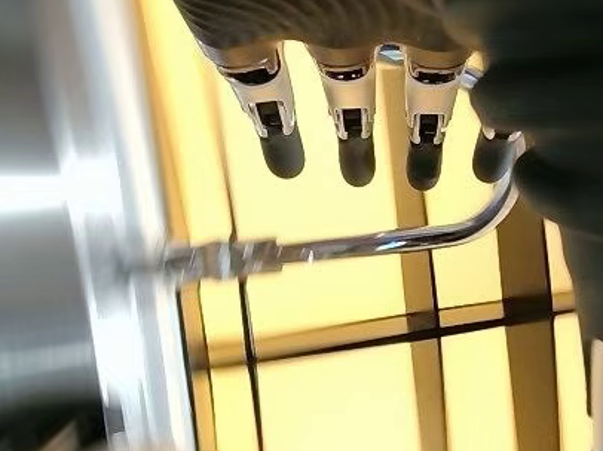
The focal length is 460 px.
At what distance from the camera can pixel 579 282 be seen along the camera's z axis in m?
0.063

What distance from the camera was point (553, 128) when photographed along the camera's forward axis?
2.17 inches

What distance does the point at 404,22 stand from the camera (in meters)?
0.085

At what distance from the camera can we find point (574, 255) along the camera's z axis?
0.200 ft

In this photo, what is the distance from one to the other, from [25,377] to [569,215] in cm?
23.0

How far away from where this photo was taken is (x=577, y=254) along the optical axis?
6.0cm

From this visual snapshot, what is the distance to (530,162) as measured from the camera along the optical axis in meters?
0.062

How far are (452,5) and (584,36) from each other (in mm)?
18

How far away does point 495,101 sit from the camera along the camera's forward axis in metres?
0.061

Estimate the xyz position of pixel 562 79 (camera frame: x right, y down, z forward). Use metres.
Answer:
(0.030, -0.017, 0.052)

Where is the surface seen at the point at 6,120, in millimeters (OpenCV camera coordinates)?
(-118, -41, 221)

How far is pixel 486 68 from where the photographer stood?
6.3 centimetres

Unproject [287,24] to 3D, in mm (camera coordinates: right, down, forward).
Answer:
(-2, -36, 91)

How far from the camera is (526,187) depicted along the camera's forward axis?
0.208 ft
